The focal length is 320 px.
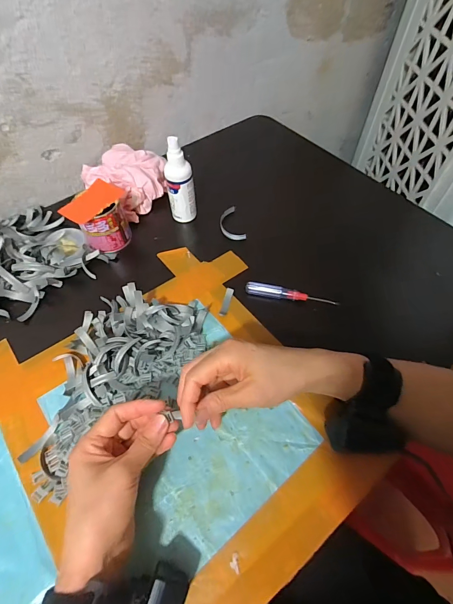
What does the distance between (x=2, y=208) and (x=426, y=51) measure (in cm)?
82.3

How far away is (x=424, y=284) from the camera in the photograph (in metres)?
0.529

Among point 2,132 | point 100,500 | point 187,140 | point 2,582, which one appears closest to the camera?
point 100,500

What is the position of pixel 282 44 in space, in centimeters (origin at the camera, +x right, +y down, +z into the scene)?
(11.1, -50.5, 62.6)

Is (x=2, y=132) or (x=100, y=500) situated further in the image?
(x=2, y=132)

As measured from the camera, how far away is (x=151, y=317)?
39.4 centimetres

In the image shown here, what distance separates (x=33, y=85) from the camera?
16.96 inches

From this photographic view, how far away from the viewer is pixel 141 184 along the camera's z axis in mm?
505

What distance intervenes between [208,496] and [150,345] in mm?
169

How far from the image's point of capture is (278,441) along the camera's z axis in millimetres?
338

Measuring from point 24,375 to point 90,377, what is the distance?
88mm

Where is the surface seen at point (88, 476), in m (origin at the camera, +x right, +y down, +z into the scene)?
(-0.110, 0.140, 0.256)

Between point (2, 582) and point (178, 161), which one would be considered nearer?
point (2, 582)

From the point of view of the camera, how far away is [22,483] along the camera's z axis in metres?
0.315

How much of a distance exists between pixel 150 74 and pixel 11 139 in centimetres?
23.8

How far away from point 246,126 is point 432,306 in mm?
496

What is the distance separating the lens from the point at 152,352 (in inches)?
14.73

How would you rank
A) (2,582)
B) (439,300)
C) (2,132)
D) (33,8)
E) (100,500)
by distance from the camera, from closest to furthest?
(100,500), (2,582), (33,8), (2,132), (439,300)

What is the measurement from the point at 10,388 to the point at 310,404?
34.7 centimetres

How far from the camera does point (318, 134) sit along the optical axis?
3.319 ft

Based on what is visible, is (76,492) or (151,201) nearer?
(76,492)

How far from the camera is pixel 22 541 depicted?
0.291 m

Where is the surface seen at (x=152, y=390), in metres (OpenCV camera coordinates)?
(-0.084, 0.102, 0.366)
